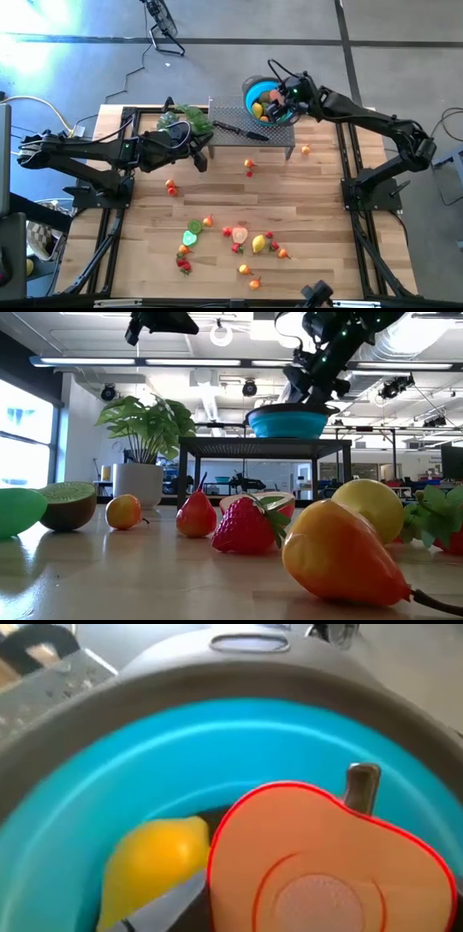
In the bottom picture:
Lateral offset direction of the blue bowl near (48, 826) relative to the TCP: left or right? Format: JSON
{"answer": "left"}
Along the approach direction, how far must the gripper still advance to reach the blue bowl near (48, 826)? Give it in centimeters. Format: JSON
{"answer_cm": 4.0}
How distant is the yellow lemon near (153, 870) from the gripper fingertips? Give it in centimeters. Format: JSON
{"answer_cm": 7.2}
